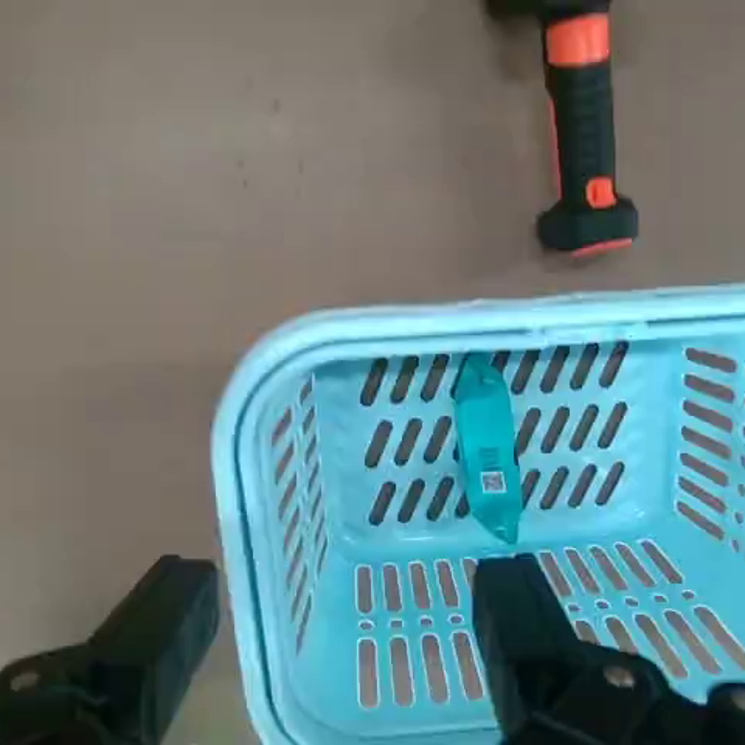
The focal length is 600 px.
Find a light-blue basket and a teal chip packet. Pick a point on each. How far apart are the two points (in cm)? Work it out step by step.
Light-blue basket: at (696, 426), depth ≈ 41.7 cm
Teal chip packet: at (485, 419), depth ≈ 39.4 cm
Difference in the image plane ≈ 15.1 cm
Depth difference = 41.7 − 39.4 = 2.3 cm
Distance = √(difference in the image plane² + depth difference²) = √(15.1² + 2.3²) = 15.3 cm
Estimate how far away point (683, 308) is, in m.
0.248
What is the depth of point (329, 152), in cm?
39.4
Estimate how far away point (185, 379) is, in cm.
42.2
